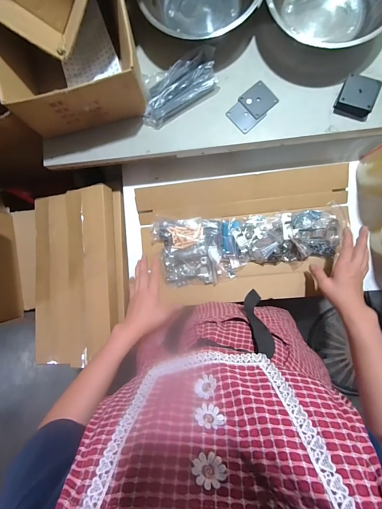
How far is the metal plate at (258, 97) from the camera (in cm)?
53.2
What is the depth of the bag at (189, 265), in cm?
60.7
